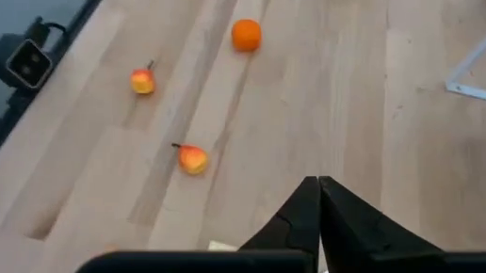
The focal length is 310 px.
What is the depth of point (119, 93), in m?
0.37
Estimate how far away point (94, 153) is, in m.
0.33
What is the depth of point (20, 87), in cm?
33.9
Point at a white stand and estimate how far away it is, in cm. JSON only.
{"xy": [477, 92], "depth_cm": 43.7}
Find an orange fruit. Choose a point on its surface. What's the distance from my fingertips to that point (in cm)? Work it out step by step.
Where the fingertips would meet: at (316, 188), depth ≈ 10.9 cm
Orange fruit: at (246, 34), depth ≈ 40.2 cm
Forward = object depth - fingertip depth = 40.2 - 10.9 = 29.3 cm
Right of the fingertips ≈ -6.5 cm
Down from the fingertips ≈ -15.3 cm
Distance = sqrt(forward^2 + right^2 + down^2) = sqrt(29.3^2 + (-6.5)^2 + (-15.3)^2) = 33.7 cm
